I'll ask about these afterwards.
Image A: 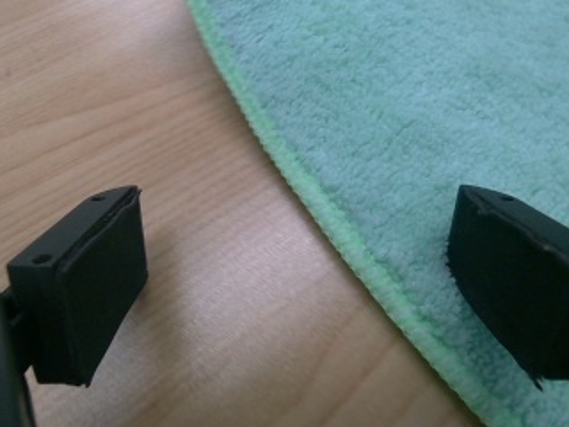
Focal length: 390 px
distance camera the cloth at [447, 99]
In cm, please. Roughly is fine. It's about 12 cm away.
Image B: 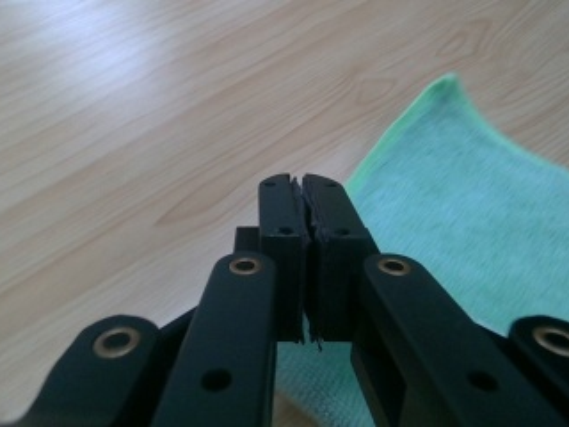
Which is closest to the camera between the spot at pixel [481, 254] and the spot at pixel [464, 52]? The closer one is the spot at pixel [481, 254].
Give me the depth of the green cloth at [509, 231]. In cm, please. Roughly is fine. About 18 cm from the camera.
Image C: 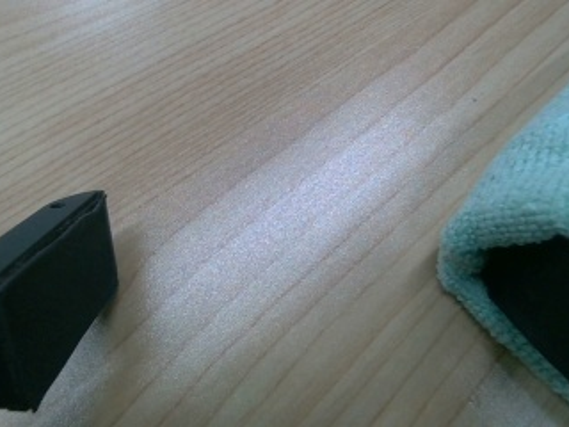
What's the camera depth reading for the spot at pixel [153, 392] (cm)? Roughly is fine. Roughly 9 cm.
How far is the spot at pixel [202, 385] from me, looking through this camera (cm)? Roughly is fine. Roughly 9 cm from the viewpoint.
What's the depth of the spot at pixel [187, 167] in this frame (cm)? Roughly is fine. Estimated at 11 cm.
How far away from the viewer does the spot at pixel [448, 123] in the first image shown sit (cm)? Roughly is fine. I'd estimate 11 cm.
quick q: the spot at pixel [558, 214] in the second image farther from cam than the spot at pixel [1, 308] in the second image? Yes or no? Yes
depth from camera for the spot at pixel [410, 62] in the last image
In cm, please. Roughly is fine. Close to 12 cm.
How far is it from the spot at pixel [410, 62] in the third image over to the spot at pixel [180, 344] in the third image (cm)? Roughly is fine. Somewhere around 11 cm.
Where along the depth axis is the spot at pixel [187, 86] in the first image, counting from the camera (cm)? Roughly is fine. It's 13 cm away.
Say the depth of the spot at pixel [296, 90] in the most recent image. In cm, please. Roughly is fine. Its depth is about 12 cm.
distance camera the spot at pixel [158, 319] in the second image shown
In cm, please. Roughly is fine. The camera is 15 cm from the spot at pixel [158, 319] in the second image shown.
